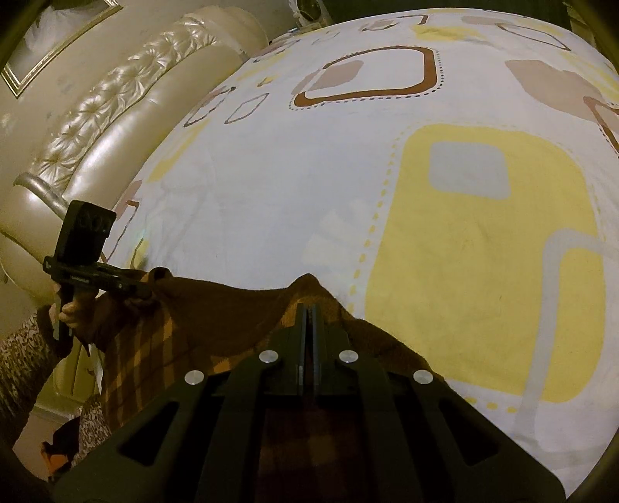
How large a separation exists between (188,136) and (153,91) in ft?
1.756

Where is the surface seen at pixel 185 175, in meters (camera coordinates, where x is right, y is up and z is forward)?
(-0.238, 0.147, 0.406)

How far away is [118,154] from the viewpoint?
2.297 feet

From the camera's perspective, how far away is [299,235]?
0.185m

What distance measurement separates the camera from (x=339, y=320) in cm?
12.7

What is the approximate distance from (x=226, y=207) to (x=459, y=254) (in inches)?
9.20

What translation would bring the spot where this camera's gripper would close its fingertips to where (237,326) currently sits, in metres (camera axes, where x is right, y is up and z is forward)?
(-0.052, -0.018, 0.032)

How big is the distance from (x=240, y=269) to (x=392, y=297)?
127mm

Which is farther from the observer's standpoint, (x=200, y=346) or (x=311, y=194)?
(x=311, y=194)

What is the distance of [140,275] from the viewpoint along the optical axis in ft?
0.747

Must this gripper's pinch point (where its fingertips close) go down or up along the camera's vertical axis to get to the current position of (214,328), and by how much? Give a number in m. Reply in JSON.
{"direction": "down", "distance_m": 0.023}

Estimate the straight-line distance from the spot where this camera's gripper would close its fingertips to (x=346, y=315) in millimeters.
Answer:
20

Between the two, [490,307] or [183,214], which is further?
[183,214]

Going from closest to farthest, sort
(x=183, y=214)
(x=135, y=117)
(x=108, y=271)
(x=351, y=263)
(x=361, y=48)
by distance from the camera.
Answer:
1. (x=351, y=263)
2. (x=108, y=271)
3. (x=183, y=214)
4. (x=361, y=48)
5. (x=135, y=117)

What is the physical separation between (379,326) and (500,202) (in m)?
0.114

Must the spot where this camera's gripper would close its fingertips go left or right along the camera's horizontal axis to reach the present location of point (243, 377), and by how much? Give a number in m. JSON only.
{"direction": "left", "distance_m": 0.020}

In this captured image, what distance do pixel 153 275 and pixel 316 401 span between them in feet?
0.774

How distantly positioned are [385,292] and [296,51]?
0.901 meters

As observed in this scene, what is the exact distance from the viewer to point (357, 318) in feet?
0.432

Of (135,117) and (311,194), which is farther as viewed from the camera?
(135,117)

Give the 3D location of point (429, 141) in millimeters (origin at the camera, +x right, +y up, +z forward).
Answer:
(103, 94, 171)

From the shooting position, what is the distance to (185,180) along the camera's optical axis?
39.4cm

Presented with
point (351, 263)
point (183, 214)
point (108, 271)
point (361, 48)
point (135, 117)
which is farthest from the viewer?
point (135, 117)

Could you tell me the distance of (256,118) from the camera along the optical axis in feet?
1.226

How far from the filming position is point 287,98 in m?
0.364

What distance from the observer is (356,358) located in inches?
2.76

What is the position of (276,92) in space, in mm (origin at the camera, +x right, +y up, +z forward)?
(-68, 329, 418)
